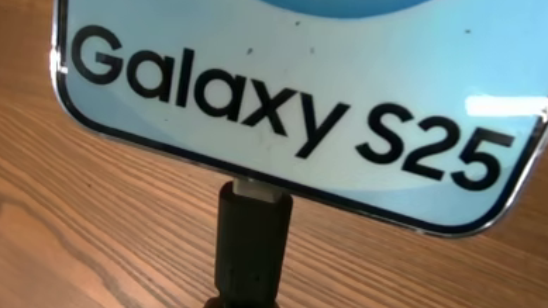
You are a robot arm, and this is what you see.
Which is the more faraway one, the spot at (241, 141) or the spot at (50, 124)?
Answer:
As for the spot at (241, 141) and the spot at (50, 124), the farther away is the spot at (50, 124).
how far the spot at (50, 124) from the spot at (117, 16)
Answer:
The vector from the spot at (50, 124) to the spot at (117, 16) has a length of 507 millimeters.
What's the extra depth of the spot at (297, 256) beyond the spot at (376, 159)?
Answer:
The additional distance from the camera to the spot at (297, 256), beyond the spot at (376, 159), is 295 millimeters.
